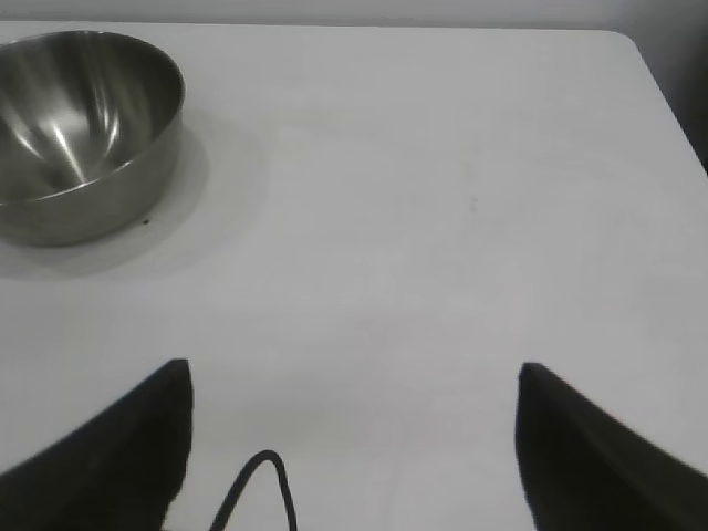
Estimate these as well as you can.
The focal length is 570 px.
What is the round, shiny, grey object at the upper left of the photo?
A metal bowl
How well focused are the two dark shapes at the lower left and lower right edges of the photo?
Both dark shapes are blurred and out of focus.
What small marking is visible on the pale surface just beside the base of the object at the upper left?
A small dark speck
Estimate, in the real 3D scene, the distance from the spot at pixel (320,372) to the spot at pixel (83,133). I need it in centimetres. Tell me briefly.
Straight line: 31.7 cm.
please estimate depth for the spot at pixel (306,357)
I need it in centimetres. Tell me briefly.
Somewhere near 38.4 cm.
